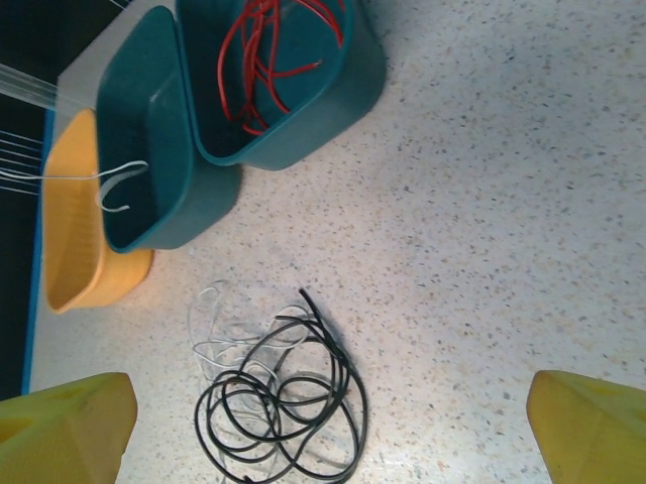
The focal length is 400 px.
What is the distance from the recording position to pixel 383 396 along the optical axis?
268 mm

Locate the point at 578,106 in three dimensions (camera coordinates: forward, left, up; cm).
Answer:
(21.8, -14.2, 7.8)

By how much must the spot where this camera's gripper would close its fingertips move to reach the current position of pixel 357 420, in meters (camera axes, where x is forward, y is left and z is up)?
(0.184, -0.022, -0.089)

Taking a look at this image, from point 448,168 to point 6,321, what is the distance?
817 millimetres

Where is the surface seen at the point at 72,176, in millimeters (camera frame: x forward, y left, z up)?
(566, 364, 100)

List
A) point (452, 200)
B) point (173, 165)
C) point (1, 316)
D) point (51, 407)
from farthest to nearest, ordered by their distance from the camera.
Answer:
1. point (1, 316)
2. point (173, 165)
3. point (452, 200)
4. point (51, 407)

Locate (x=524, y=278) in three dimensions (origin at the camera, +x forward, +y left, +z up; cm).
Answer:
(22.4, -11.4, -1.9)

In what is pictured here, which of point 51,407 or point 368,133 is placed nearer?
point 51,407

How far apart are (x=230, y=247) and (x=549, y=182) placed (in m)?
0.28

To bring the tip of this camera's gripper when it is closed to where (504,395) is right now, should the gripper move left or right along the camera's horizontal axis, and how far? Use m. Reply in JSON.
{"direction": "right", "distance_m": 0.101}

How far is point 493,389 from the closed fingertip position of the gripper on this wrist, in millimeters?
171

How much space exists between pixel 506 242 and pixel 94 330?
1.769 ft

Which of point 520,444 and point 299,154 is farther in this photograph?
point 299,154

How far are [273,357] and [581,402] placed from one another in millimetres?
282

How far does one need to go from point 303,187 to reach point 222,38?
19.8 centimetres

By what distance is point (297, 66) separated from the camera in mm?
355

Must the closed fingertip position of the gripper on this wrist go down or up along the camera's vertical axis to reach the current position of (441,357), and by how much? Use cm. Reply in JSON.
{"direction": "down", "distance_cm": 3.5}

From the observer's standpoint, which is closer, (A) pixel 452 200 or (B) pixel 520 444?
(B) pixel 520 444

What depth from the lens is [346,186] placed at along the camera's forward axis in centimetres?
31.0

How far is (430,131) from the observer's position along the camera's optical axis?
0.27m

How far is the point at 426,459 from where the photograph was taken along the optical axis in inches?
9.64

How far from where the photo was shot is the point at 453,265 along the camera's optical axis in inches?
9.85

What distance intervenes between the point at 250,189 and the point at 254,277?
0.09 m

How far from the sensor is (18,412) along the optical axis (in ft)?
0.23

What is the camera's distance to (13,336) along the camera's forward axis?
0.71 meters

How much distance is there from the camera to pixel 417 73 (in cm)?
28.3

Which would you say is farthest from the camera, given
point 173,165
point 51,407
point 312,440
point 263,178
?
point 173,165
